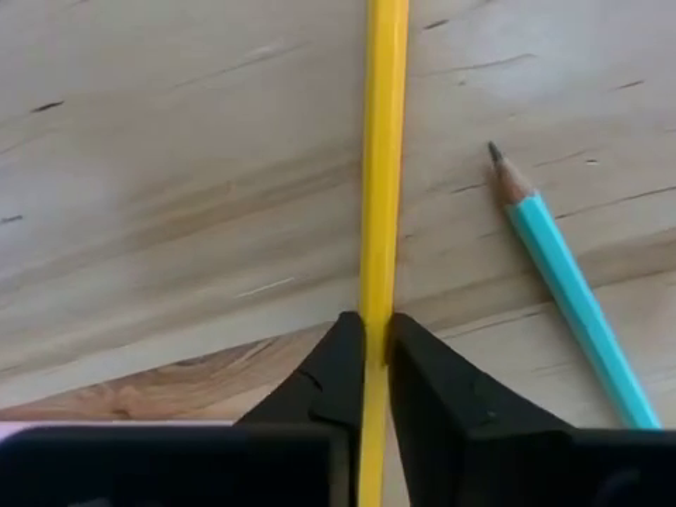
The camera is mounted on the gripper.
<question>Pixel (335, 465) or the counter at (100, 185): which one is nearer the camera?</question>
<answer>pixel (335, 465)</answer>
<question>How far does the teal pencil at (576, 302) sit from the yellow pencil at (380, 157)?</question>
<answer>about 5.6 cm</answer>
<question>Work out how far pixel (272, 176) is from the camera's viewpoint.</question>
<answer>about 9.7 cm</answer>
